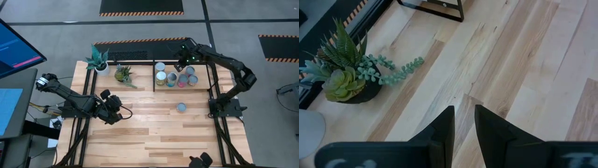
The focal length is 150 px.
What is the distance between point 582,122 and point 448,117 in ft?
0.832

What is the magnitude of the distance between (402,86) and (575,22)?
368 mm

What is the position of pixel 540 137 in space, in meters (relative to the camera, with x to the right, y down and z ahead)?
(0.141, 0.081, 0.234)

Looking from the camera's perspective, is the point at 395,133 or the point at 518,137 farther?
the point at 395,133

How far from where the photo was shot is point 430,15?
0.379m

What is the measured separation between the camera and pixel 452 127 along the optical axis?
0.264 feet

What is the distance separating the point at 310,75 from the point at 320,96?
120 millimetres

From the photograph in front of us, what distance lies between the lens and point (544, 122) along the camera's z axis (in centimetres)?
24.0

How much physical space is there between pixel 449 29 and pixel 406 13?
5.51 inches

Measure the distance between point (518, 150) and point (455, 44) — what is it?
303mm

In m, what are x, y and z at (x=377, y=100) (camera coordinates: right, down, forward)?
(-0.156, 0.032, 0.324)

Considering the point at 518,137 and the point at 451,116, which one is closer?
the point at 518,137

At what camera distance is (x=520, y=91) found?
26.6 cm

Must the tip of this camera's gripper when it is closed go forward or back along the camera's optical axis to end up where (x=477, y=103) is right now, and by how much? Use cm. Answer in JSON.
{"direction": "forward", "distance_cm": 16.6}

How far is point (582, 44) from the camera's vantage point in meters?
0.271

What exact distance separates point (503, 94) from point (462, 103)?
7.4 centimetres

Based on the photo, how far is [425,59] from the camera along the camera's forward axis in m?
0.334

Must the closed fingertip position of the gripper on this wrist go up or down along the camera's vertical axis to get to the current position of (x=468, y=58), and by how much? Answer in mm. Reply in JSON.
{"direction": "up", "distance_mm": 74}

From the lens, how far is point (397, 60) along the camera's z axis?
13.81 inches

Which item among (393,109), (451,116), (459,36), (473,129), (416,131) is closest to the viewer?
(451,116)

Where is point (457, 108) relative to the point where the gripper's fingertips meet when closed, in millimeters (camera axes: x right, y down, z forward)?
(3, 23, 170)

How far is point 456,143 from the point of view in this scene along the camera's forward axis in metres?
0.258

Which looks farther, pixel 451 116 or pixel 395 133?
pixel 395 133

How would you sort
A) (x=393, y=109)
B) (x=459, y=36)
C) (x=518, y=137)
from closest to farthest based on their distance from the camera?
(x=518, y=137) → (x=393, y=109) → (x=459, y=36)

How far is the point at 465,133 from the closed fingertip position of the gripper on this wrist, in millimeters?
165

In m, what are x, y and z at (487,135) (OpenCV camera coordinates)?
(0.019, 0.026, 0.078)

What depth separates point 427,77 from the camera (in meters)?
0.317
